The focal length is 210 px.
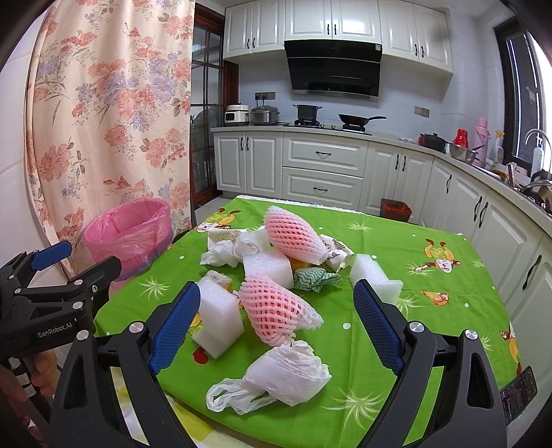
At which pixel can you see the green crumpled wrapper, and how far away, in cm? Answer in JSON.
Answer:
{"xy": [315, 277], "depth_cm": 33.5}

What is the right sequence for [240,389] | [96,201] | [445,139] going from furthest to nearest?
[445,139]
[96,201]
[240,389]

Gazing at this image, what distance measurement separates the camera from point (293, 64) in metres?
1.640

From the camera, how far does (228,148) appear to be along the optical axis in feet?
6.566

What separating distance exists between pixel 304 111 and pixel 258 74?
0.879m

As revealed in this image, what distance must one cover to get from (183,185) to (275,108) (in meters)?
1.671

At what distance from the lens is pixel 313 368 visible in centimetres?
18.1

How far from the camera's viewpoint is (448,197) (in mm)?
1045

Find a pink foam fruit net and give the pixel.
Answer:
(276, 311)

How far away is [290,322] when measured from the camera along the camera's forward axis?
0.732 ft

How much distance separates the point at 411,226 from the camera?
1.804 feet

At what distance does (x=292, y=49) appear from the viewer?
149.5 cm

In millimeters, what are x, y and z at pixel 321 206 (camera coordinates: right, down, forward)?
(137, -64, 646)

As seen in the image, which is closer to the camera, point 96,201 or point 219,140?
point 96,201

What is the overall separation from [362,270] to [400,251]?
0.199 metres

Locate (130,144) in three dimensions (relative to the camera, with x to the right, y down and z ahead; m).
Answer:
(-0.464, -0.264, 0.518)

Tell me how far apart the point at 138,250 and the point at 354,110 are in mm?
2235

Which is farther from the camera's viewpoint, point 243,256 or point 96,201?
point 96,201

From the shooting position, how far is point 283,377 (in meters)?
0.174

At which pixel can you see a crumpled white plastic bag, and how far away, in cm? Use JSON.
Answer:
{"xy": [279, 377], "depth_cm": 17.4}
